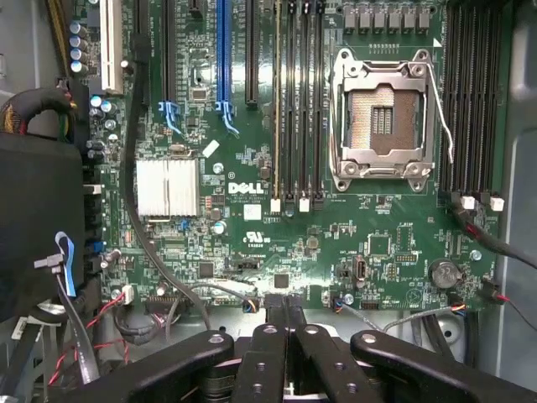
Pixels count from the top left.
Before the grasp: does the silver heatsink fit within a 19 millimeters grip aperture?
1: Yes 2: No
2: No
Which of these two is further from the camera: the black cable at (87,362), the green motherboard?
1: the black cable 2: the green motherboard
2: the green motherboard
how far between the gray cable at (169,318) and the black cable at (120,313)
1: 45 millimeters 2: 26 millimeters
1: 45 millimeters
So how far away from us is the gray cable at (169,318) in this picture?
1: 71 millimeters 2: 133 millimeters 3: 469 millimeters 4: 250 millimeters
4: 250 millimeters
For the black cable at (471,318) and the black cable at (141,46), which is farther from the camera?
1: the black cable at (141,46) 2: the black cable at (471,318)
2: the black cable at (471,318)
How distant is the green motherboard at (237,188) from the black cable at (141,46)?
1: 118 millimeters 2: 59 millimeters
1: 118 millimeters
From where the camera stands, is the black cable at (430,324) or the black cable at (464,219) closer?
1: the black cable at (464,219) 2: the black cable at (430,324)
1: the black cable at (464,219)
